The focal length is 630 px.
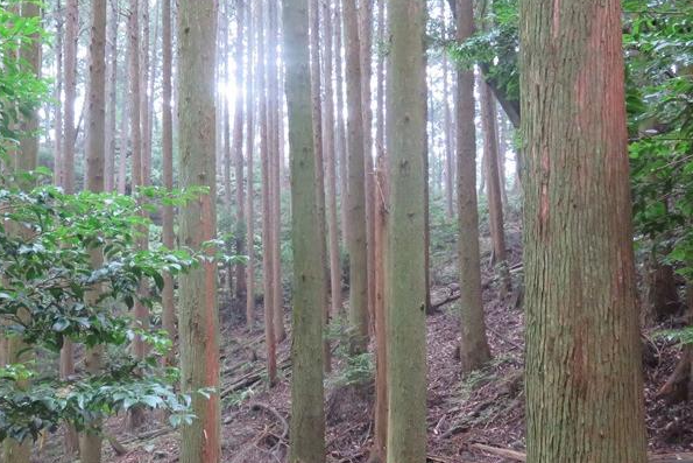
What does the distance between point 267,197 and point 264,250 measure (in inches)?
51.9

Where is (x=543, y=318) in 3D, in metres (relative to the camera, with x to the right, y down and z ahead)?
(0.90, 0.41, 3.05)

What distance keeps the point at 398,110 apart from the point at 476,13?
856 centimetres

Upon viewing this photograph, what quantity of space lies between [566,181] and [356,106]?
917 cm

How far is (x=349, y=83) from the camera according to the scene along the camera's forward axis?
12.2m

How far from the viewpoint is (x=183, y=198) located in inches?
160

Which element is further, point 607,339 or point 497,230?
point 497,230

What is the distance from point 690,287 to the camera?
7.83 metres

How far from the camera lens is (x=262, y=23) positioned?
19602 millimetres

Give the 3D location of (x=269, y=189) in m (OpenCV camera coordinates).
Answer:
(-2.00, -1.06, 16.21)

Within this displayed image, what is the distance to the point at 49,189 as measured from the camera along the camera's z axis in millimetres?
3048

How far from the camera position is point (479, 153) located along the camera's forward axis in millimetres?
39069

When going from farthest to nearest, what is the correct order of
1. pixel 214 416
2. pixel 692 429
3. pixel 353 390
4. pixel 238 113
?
pixel 238 113
pixel 353 390
pixel 692 429
pixel 214 416

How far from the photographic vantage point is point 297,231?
301 inches

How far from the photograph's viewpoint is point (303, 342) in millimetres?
7626

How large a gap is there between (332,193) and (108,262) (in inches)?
546

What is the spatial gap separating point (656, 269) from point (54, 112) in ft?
88.9

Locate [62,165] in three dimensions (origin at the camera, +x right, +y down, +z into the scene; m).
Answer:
(-9.03, -2.13, 19.30)

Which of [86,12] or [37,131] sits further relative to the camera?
[86,12]

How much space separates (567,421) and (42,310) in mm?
2634

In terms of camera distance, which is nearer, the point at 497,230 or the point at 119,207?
the point at 119,207

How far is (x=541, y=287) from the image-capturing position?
121 inches

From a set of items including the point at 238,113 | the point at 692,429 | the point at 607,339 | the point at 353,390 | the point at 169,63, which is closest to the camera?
the point at 607,339
